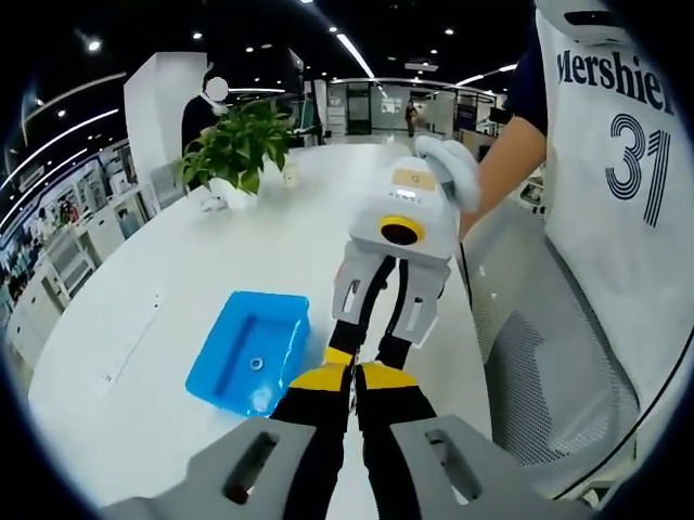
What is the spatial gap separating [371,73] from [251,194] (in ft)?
20.743

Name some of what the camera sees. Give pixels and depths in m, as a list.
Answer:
- potted plant (233,146): 0.499 m

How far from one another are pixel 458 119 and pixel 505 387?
21.790ft

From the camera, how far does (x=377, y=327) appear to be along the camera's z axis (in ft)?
1.032

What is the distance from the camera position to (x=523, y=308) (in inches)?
10.35

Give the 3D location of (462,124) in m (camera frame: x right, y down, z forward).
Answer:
(3.006, -3.705, 4.830)

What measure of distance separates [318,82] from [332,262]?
264.64 inches

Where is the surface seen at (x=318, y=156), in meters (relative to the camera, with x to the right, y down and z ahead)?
(-0.201, -0.643, 1.293)

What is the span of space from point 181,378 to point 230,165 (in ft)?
1.771

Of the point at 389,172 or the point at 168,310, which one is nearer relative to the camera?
the point at 389,172

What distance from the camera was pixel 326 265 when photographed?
1.419 ft

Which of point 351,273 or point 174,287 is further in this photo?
point 174,287

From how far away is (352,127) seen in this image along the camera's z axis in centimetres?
565.3

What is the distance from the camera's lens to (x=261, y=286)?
15.40 inches

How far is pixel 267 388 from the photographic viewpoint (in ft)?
0.778

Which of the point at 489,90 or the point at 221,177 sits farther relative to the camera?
the point at 489,90

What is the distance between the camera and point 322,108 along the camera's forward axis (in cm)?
538.7

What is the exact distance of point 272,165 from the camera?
3.927ft
